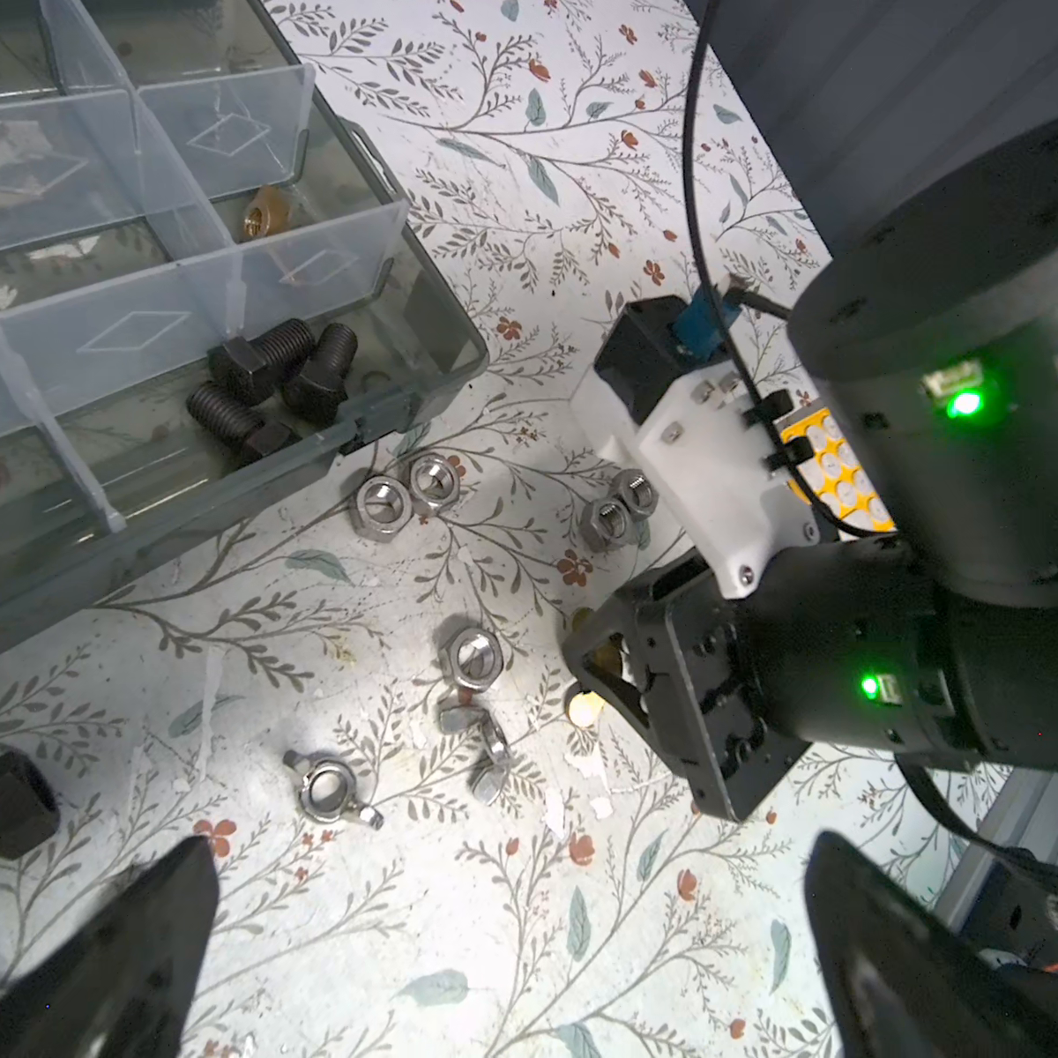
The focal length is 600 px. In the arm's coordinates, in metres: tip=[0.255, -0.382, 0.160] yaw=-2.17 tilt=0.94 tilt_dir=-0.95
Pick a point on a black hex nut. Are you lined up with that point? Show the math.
Black hex nut: pixel (7, 791)
Where the gripper would land, going straight down: (338, 829)
Gap right in the picture ≈ -0.096 m
Gap up in the picture ≈ 0.013 m
Picture right, in the arm's axes = (cos(yaw), sin(yaw)) = (cos(-2.17), sin(-2.17)) = (-0.564, -0.826)
Picture up, in the arm's axes = (-sin(yaw), cos(yaw)) = (0.826, -0.564)
Move = gap right × picture right + gap up × picture up = -0.096 × (-0.564, -0.826) + 0.013 × (0.826, -0.564) = (0.065, 0.072) m
New position = tip + move = (0.255, -0.382) + (0.065, 0.072) = (0.320, -0.310) m
Length of the move = √(0.065² + 0.072²) = 0.097 m
Lined up (within 0.02 m)? 0.097 ≥ 0.02, so no
